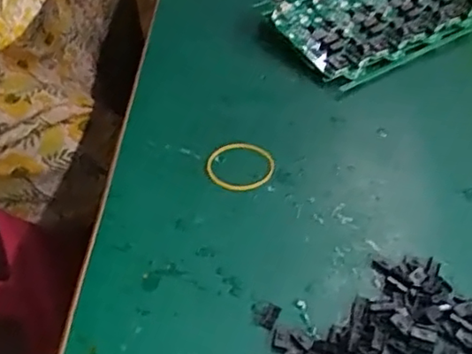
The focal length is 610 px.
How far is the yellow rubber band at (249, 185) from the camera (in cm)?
43.7
